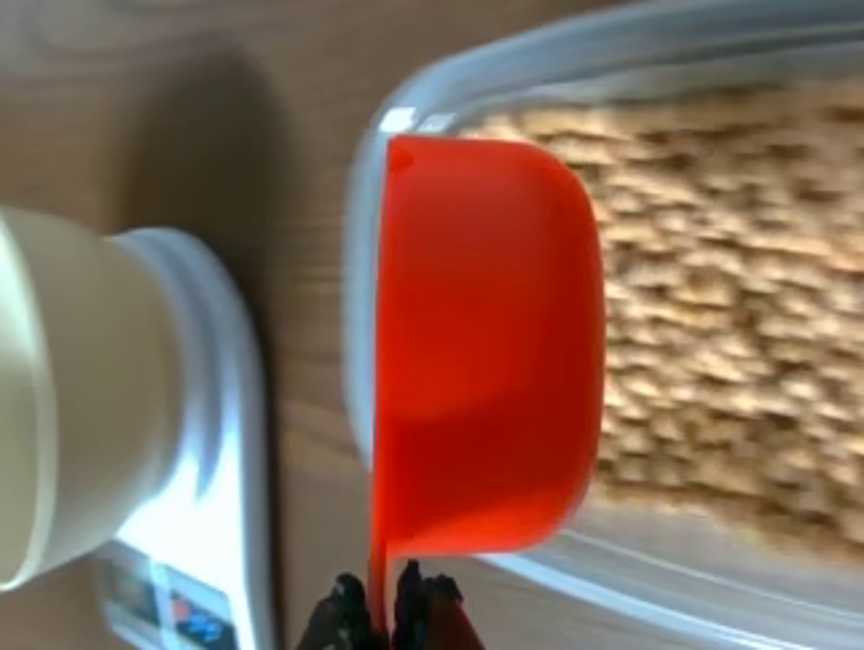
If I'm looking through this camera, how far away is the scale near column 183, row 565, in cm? That's 40.9cm.
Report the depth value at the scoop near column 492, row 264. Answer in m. I'd estimate 0.098m.
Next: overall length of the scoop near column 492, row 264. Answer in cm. That's around 5.0cm.
